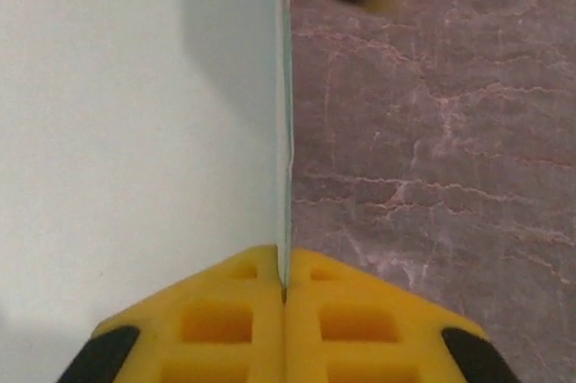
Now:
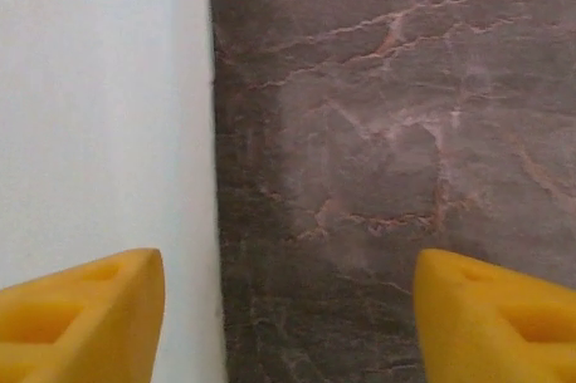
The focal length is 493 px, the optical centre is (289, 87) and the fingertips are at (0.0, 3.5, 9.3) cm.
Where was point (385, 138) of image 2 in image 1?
[376, 269]
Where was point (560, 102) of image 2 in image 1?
[488, 278]
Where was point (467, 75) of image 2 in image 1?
[438, 241]
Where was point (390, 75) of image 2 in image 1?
[389, 224]
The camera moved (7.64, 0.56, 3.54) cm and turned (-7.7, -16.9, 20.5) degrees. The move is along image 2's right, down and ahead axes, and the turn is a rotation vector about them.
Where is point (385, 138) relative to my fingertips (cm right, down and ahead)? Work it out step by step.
Same point in image 1: (376, 269)
Lens distortion: small
With the camera's turn undone = (376, 269) rotated by (7.7, 16.9, -20.5) degrees = (584, 143)
Parallax in x = 584 - 385 = 199 px
Pixels from centre = 584 - 289 = 295 px
Depth = (focal length × move right - pixels from centre × move ahead) / parallax = (493 × 7.64 - 295 × 3.54) / 199 = (3766.52 - 1044.3) / 199 = 2722.22 / 199 = 13.7 cm
Right of the camera = (x - centre x) × depth / focal length = (385 - 289) × 13.7 / 493 = 2.7 cm
Down from the camera = (y - centre y) × depth / focal length = (138 - 87) × 13.7 / 493 = 1.4 cm
From the fingertips = (right, down, depth) - fingertips = (2.7, 1.4, 13.7) - (0.0, 3.5, 9.3) = (2.7, -2.1, 4.4) cm
Is that point where the fingertips would close? no
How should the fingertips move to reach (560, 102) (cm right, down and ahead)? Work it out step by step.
Same point in image 1: (488, 278)
Lens distortion: small
With the camera's turn undone = (488, 278) rotated by (7.7, 16.9, -20.5) degrees = (729, 114)
Parallax in x = 729 - 560 = 169 px
Pixels from centre = 729 - 289 = 440 px
Depth = (focal length × move right - pixels from centre × move ahead) / parallax = (493 × 7.64 - 440 × 3.54) / 169 = (3766.52 - 1557.6) / 169 = 2208.92 / 169 = 13.1 cm
Right of the camera = (x - centre x) × depth / focal length = (560 - 289) × 13.1 / 493 = 7.2 cm
Down from the camera = (y - centre y) × depth / focal length = (102 - 87) × 13.1 / 493 = 0.4 cm
From the fingertips = (right, down, depth) - fingertips = (7.2, 0.4, 13.1) - (0.0, 3.5, 9.3) = (7.2, -3.1, 3.8) cm
Is that point where the fingertips would close? no
